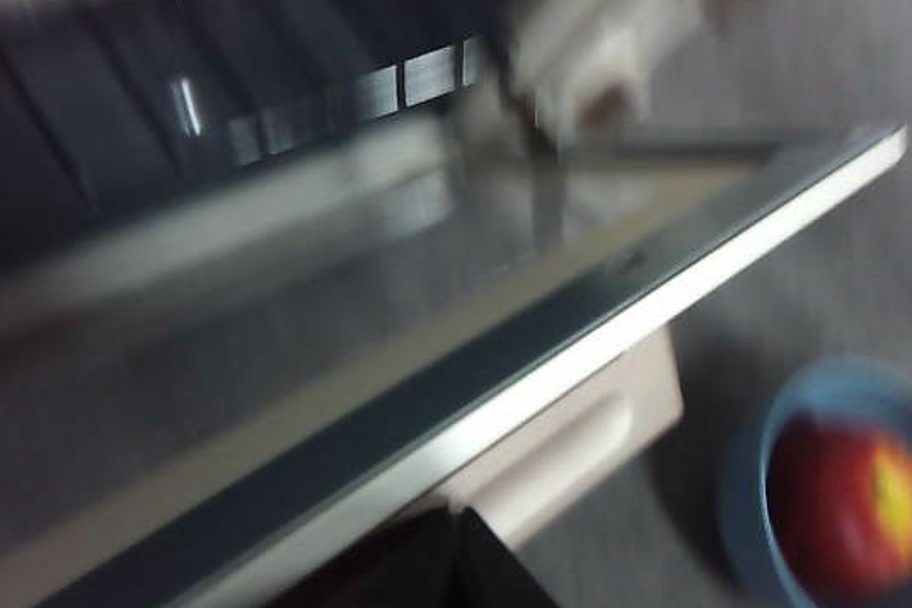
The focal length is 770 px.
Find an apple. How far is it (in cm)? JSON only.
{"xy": [853, 503], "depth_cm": 30.2}
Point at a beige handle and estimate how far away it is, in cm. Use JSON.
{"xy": [578, 443], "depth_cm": 15.0}
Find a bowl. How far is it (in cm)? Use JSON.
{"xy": [750, 532], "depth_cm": 31.6}
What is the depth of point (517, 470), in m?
0.142
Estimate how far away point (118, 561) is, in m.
0.106
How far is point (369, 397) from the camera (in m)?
0.128
